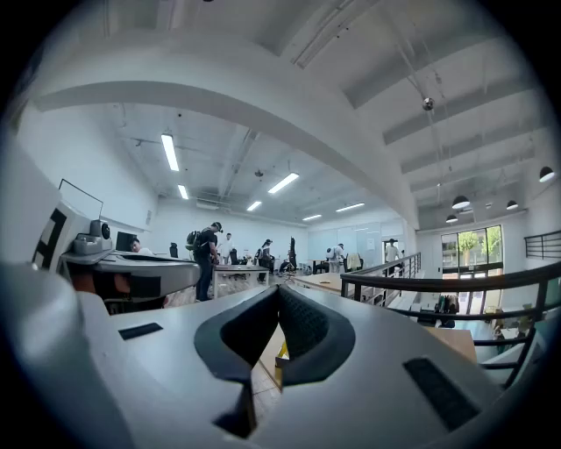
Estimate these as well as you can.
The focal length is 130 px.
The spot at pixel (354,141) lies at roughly 145.7 centimeters from the camera.
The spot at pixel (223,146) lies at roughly 270.4 centimeters from the camera.
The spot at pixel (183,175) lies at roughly 374.6 centimeters from the camera.
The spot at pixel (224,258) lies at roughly 451.6 centimeters from the camera.
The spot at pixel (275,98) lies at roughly 86.3 centimeters from the camera.
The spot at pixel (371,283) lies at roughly 83.2 centimeters from the camera.
